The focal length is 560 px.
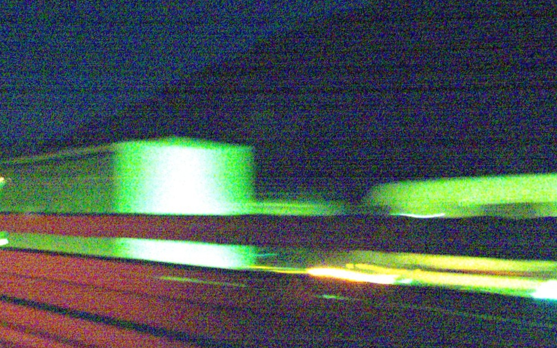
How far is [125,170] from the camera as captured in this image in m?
9.69

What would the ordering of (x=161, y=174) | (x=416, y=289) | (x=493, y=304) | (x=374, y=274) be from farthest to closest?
1. (x=161, y=174)
2. (x=374, y=274)
3. (x=416, y=289)
4. (x=493, y=304)

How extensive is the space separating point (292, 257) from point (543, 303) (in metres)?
1.09

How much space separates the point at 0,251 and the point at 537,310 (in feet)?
39.7

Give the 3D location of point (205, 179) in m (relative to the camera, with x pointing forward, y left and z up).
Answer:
(10.72, 1.43, -0.12)

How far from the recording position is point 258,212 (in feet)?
9.56

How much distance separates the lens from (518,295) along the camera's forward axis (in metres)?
2.16

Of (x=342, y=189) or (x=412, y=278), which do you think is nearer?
(x=412, y=278)

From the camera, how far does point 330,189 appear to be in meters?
17.7

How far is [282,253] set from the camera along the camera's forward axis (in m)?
2.90

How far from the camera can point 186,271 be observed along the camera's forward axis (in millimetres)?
10056

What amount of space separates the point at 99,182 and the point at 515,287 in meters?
8.85

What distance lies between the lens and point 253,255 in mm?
3774

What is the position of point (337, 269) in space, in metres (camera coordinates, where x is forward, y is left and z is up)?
(2.66, -0.27, -0.44)

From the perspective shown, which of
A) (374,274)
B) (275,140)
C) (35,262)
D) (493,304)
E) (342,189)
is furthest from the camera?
(275,140)

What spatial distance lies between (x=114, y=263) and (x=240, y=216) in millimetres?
7405

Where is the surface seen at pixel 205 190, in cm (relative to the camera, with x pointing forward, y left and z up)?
(1072, 143, -31)

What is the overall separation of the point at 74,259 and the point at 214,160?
3.32 meters

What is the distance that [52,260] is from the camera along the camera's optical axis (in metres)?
10.7

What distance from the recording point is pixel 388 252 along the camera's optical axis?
251 cm

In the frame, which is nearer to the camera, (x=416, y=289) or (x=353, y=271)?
(x=416, y=289)

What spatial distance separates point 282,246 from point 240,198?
12.6 inches
